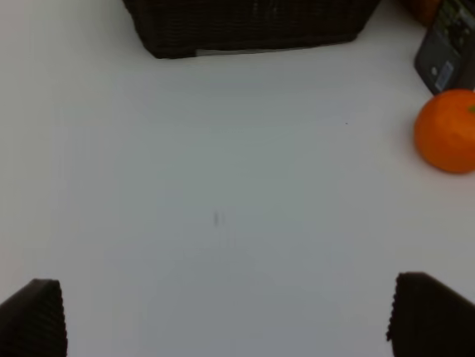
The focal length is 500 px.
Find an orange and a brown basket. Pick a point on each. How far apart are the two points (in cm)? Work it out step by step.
Orange: pixel (444, 126), depth ≈ 44.3 cm
Brown basket: pixel (319, 6), depth ≈ 50.4 cm
Offset in the image plane ≈ 15.8 cm
Depth offset = 50.4 - 44.3 = 6.1 cm
Total distance = √(offset in the image plane² + depth offset²) = √(15.8² + 6.1²) = 16.9 cm
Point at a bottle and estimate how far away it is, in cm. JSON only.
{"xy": [444, 62], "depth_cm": 49.0}
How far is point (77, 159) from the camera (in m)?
0.458
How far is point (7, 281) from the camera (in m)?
0.389
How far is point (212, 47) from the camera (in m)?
0.531
